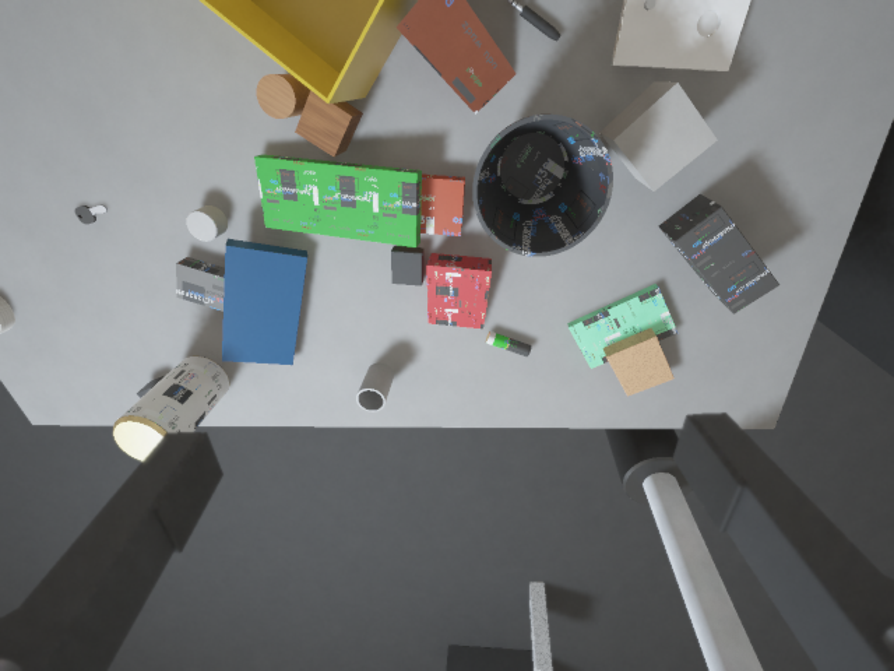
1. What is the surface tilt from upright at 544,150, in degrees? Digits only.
90
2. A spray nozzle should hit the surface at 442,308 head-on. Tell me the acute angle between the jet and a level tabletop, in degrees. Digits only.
67
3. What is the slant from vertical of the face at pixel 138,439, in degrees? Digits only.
90
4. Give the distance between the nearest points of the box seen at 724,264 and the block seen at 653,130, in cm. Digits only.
5
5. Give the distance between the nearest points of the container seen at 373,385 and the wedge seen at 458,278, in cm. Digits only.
8
